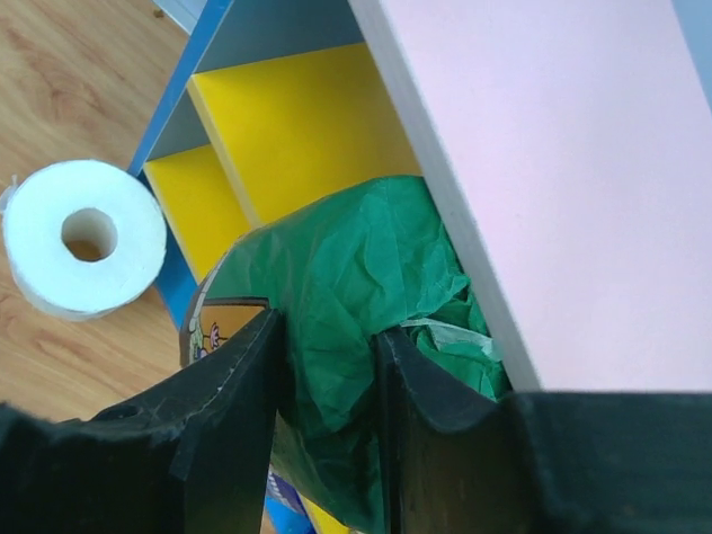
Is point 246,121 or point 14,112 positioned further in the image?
point 14,112

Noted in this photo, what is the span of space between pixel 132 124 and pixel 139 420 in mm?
491

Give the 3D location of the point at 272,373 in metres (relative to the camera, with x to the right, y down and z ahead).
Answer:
(-0.023, 0.029, 0.130)

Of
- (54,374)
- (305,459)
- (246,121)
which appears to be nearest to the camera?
(305,459)

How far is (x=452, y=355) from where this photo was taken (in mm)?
143

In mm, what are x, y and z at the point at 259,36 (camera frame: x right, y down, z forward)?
(-48, -115, 238)

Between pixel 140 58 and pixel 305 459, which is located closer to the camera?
pixel 305 459

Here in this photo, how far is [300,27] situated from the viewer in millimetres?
249

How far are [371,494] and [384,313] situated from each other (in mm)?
49

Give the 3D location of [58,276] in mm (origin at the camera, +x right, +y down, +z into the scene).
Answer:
(-208, 7, 330)

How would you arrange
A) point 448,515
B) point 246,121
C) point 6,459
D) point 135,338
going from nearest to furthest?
point 6,459 < point 448,515 < point 246,121 < point 135,338

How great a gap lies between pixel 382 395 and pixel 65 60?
1.661 feet

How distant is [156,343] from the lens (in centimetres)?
46.7

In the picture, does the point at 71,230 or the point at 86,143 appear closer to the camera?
the point at 71,230

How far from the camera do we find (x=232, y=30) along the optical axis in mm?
223

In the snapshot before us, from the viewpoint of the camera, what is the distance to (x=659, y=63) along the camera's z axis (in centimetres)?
23.0

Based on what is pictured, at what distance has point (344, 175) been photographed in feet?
0.901

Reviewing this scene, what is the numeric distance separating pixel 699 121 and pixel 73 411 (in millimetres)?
500

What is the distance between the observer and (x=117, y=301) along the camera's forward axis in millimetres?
349

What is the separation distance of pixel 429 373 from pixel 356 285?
0.043 m

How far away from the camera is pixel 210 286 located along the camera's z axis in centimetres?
17.9

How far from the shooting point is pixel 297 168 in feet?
0.857

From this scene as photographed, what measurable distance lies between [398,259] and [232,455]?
6.9cm
